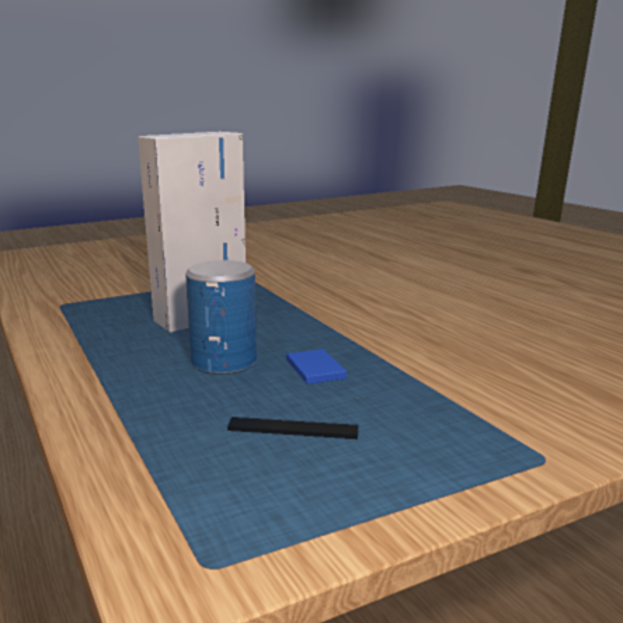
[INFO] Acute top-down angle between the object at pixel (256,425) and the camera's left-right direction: 5 degrees
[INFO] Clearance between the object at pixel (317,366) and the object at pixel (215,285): 3.4 cm
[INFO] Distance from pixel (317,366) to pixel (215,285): 14.0 cm
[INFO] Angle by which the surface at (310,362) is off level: 0 degrees
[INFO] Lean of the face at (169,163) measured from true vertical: 0 degrees
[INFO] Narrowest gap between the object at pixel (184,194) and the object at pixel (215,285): 8.6 cm
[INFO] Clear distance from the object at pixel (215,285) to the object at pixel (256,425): 10.1 cm
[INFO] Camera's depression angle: 19 degrees
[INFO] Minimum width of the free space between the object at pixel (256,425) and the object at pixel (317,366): 8.8 cm
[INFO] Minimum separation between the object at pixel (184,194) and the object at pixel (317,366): 15.8 cm
